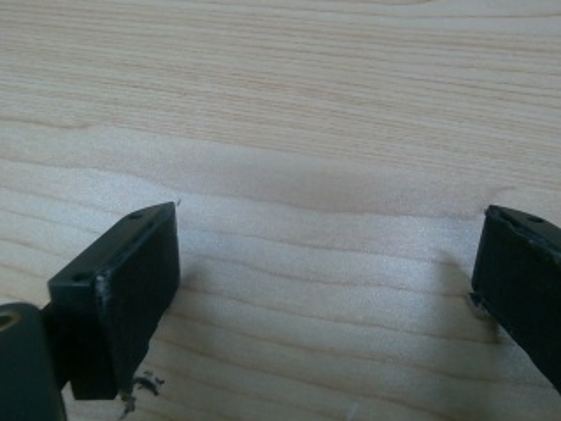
the point at (53,165) z-depth:
12.2 cm
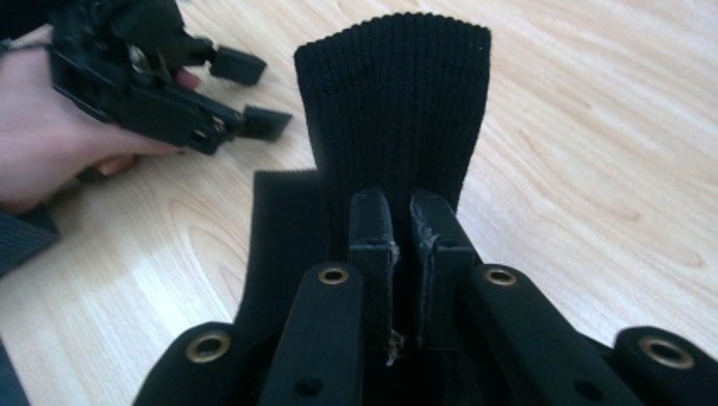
the point at (430,222) z-depth:
8.5 cm
